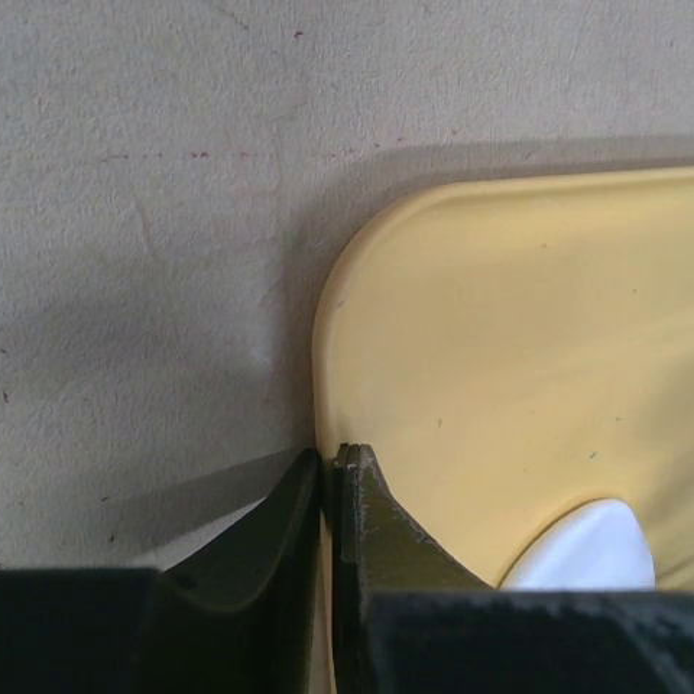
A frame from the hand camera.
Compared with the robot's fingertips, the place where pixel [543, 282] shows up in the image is higher.
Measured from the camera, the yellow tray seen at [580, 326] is 0.181 meters away.
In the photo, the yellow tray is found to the right of the gripper.
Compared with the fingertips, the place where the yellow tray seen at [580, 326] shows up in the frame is higher.
